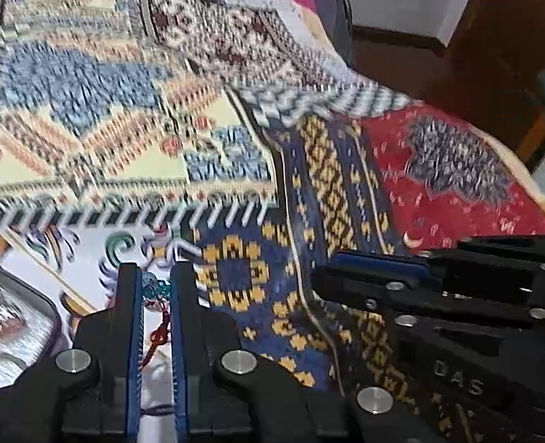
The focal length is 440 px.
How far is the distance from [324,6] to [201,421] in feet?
5.240

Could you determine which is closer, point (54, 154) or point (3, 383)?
point (3, 383)

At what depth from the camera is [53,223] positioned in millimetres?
205

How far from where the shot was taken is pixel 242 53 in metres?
0.537

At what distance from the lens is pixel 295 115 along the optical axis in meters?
0.328

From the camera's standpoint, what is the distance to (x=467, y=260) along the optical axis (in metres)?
0.188

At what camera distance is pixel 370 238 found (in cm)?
29.5

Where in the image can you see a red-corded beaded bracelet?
(159, 290)

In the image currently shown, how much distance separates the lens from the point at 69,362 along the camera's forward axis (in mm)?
76

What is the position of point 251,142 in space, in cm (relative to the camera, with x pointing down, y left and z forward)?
(-5.1, 1.3, 28.0)

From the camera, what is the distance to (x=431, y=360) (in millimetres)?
133

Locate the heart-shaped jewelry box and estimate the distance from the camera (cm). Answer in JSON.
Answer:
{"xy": [43, 313], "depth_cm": 15.5}

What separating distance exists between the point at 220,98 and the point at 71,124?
0.117m

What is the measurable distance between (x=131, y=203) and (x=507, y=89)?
1947mm

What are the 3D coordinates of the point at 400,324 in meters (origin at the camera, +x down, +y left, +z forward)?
(0.037, -0.047, 0.150)

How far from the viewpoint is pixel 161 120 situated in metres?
0.260

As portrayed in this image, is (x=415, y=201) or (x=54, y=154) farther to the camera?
(x=415, y=201)

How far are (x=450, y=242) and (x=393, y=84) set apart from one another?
1.664m

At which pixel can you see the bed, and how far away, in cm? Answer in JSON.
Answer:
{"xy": [85, 105], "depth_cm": 24.4}

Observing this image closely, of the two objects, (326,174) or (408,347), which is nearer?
(408,347)
